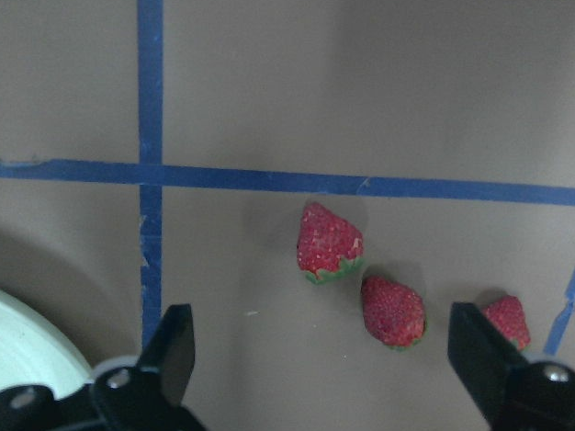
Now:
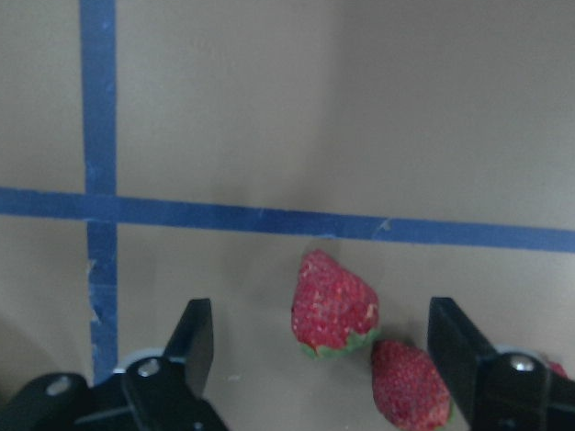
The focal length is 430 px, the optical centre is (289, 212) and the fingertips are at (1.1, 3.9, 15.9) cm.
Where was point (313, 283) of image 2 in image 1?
[312, 225]
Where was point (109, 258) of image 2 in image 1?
[156, 214]
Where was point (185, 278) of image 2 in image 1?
[214, 228]
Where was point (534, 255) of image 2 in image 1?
[488, 205]
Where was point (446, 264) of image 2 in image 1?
[416, 213]
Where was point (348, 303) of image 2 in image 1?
[339, 237]
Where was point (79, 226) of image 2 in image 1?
[133, 189]
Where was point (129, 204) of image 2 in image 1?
[171, 171]
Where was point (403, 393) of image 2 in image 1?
[386, 313]
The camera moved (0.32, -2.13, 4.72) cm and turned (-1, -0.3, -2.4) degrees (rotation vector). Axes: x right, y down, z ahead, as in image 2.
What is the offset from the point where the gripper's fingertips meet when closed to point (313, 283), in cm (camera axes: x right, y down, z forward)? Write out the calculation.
Same point in image 1: (312, 225)
Lens distortion: small
With the camera's turn undone = (312, 225) rotated by (1, 0.3, 2.4) degrees = (314, 218)
Disparity in y = 218 − 283 = -65 px
Pixels from centre = 218 − 212 = 6 px
Depth = (focal length × move down − pixels from centre × move ahead) ÷ disparity = (430 × (-2.13) − 6 × 4.72) ÷ (-65) = (-915.9 − 28.32) ÷ (-65) = -944.22 ÷ (-65) = 14.5 cm
Right of the camera = (x − centre x) × depth ÷ focal length = (313 − 289) × 14.5 ÷ 430 = 0.8 cm
Down from the camera = (y − centre y) × depth ÷ focal length = (283 − 212) × 14.5 ÷ 430 = 2.4 cm
Offset = (right, down, depth) − fingertips = (0.8, 2.4, 14.5) − (1.1, 3.9, 15.9) = (-0.3, -1.5, -1.4) cm
Between the fingers? maybe
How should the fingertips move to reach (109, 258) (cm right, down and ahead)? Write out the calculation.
Same point in image 1: (156, 214)
Lens distortion: small
With the camera's turn undone = (156, 214) rotated by (1, 0.3, 2.4) degrees = (159, 201)
Disparity in y = 201 − 258 = -57 px
Pixels from centre = 201 − 212 = -11 px
Depth = (focal length × move down − pixels from centre × move ahead) ÷ disparity = (430 × (-2.13) − (-11) × 4.72) ÷ (-57) = (-915.9 − (-51.92)) ÷ (-57) = -863.98 ÷ (-57) = 15.2 cm
Right of the camera = (x − centre x) × depth ÷ focal length = (109 − 289) × 15.2 ÷ 430 = -6.4 cm
Down from the camera = (y − centre y) × depth ÷ focal length = (258 − 212) × 15.2 ÷ 430 = 1.6 cm
Offset = (right, down, depth) − fingertips = (-6.4, 1.6, 15.2) − (1.1, 3.9, 15.9) = (-7.5, -2.3, -0.7) cm
Between the fingers? no
